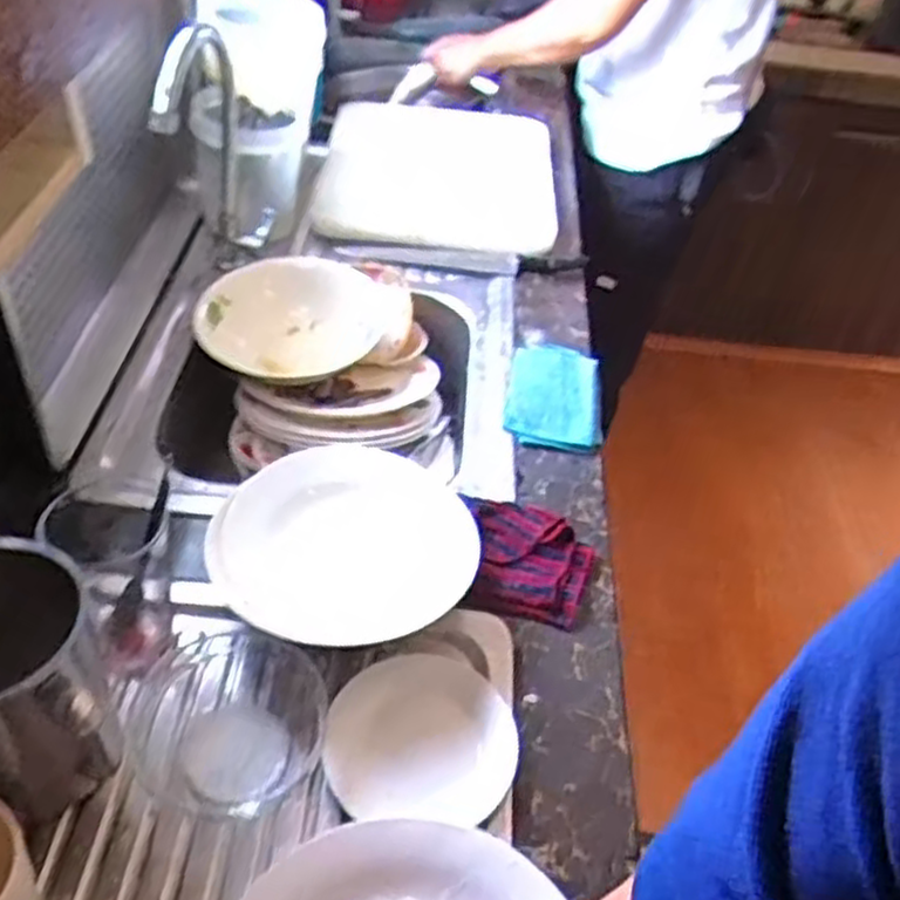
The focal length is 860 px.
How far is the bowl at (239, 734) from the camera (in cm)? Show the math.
Edges: (130, 723), (324, 723)
Real size: about 14.4 cm
Size in pixels = 324 - 130 = 194 px
Distance = focal length * real size / size in pixels = 860 * 14.4 / 194 = 63.8 cm
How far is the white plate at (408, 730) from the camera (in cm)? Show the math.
Edges: (323, 742), (518, 742)
Real size: about 14.8 cm
Size in pixels = 518 - 323 = 195 px
Distance = focal length * real size / size in pixels = 860 * 14.8 / 195 = 65.3 cm
